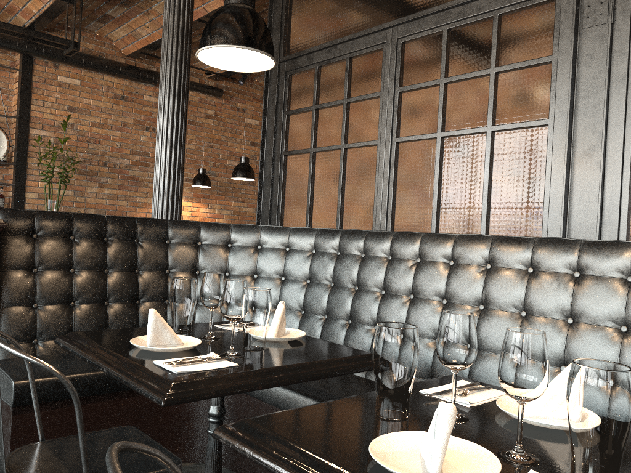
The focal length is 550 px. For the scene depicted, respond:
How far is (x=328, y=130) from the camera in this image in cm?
375

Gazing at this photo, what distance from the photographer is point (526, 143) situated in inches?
105

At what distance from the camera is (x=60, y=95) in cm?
697

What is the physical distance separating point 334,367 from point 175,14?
291 centimetres

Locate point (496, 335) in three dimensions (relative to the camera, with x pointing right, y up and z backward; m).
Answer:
(0.72, -0.39, -2.17)

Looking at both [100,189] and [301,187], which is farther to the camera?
[100,189]

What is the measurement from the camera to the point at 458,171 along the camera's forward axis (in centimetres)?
296

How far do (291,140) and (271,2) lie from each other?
1.15 m

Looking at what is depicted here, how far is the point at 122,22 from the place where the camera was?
6.75 m

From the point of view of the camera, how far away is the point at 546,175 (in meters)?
2.58

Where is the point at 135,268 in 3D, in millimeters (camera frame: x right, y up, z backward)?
(-1012, -182, -3068)

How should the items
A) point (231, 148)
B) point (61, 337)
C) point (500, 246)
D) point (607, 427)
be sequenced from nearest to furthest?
point (607, 427)
point (61, 337)
point (500, 246)
point (231, 148)

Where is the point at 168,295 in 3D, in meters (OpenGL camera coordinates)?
(-0.84, -0.34, -3.14)

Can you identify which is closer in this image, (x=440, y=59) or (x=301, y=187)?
(x=440, y=59)

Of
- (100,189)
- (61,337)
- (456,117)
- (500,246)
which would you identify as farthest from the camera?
(100,189)

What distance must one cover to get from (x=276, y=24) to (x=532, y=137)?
2387 millimetres

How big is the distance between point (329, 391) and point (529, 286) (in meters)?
0.91

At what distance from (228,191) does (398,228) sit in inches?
229

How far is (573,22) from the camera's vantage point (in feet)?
8.15

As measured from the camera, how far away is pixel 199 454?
2714mm

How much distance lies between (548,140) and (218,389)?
6.42ft

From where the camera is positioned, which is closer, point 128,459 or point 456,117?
point 128,459

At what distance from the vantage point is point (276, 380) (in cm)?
159
